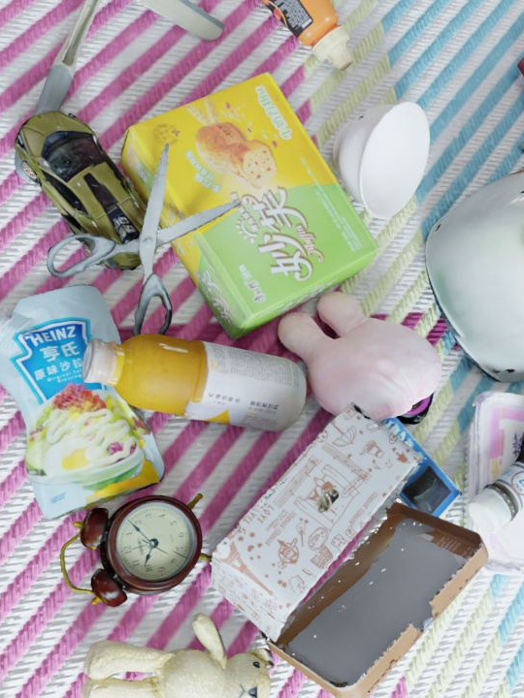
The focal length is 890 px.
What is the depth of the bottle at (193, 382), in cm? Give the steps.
Edges: (83, 362), (306, 397)
Actual span across the line of sight ≈ 19.5 cm
Span in pixels = √((306 - 83)² + (397 - 362)²) = 226 px
Distance = focal length · actual span / span in pixels = 890 · 19.5 / 226 = 76.8 cm
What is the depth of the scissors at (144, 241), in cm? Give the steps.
Edges: (167, 144), (71, 276)
Actual span across the line of sight ≈ 14.1 cm
Span in pixels = √((167 - 71)² + (276 - 144)²) = 163 px
Distance = focal length · actual span / span in pixels = 890 · 14.1 / 163 = 77.0 cm
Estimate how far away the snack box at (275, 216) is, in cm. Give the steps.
Edges: (183, 104), (306, 302)
Actual span across the line of sight ≈ 22.0 cm
Span in pixels = √((306 - 183)² + (302 - 104)²) = 233 px
Distance = focal length · actual span / span in pixels = 890 · 22.0 / 233 = 84.0 cm
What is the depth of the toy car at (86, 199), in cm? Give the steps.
Edges: (18, 130), (140, 263)
Actual span across the line of sight ≈ 16.0 cm
Span in pixels = √((140 - 18)² + (263 - 130)²) = 180 px
Distance = focal length · actual span / span in pixels = 890 · 16.0 / 180 = 79.1 cm
